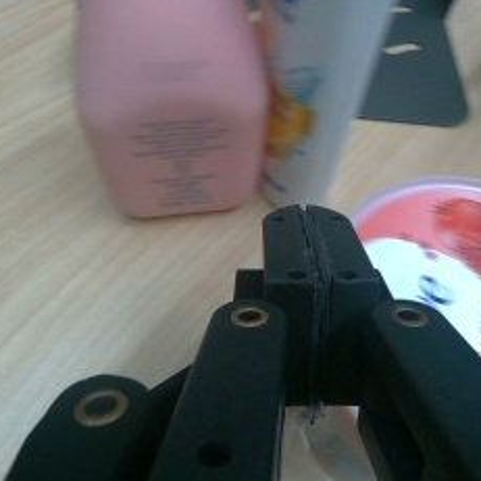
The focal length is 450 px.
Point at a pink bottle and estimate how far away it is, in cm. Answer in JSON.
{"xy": [173, 90], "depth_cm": 14.7}
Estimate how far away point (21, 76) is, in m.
0.256
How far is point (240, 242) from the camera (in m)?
0.210
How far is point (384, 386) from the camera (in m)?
0.070
